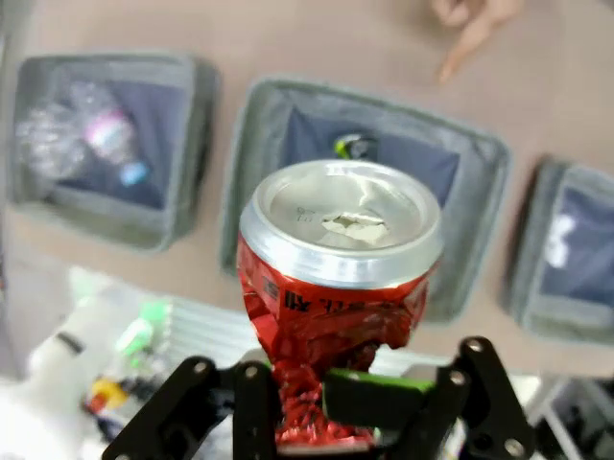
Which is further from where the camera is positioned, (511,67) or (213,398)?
(511,67)

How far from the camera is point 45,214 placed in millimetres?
388

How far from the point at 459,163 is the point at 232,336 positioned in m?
0.50

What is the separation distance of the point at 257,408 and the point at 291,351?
0.02m

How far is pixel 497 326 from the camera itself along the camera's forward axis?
0.45 meters

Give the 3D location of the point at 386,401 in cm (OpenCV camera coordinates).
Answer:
(2.3, 4.8, 9.4)

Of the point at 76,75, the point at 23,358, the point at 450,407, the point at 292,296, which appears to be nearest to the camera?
the point at 450,407

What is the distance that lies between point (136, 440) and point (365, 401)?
0.07 meters

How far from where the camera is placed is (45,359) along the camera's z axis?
16.58 inches

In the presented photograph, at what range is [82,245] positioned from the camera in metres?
0.47

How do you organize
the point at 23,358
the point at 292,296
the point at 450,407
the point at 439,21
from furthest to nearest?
the point at 23,358 → the point at 439,21 → the point at 292,296 → the point at 450,407

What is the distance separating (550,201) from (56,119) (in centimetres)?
63.4

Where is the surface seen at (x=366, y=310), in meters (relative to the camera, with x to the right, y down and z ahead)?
(0.018, 0.021, 0.101)

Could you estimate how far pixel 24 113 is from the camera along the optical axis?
1.153ft

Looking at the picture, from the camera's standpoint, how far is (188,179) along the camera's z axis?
14.51 inches

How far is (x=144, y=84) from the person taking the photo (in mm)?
388

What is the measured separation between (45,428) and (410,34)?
664mm

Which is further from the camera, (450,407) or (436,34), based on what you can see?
(436,34)

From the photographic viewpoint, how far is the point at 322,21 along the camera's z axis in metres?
0.36

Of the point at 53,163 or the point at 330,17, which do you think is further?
the point at 53,163

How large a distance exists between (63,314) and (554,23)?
7.413 ft

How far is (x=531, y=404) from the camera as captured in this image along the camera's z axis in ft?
5.09

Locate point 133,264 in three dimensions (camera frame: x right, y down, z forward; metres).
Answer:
(-0.250, 0.037, 0.469)
